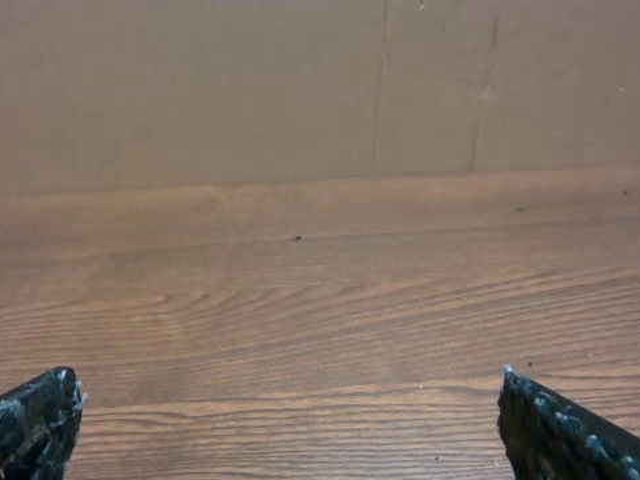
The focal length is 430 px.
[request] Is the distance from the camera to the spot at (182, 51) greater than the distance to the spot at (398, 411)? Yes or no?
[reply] yes
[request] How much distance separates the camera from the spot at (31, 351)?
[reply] 331mm
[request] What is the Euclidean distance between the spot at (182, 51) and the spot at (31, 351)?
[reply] 384mm
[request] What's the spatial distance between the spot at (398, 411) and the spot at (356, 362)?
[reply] 49mm
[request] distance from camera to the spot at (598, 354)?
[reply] 337mm
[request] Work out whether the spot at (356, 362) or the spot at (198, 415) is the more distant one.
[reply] the spot at (356, 362)
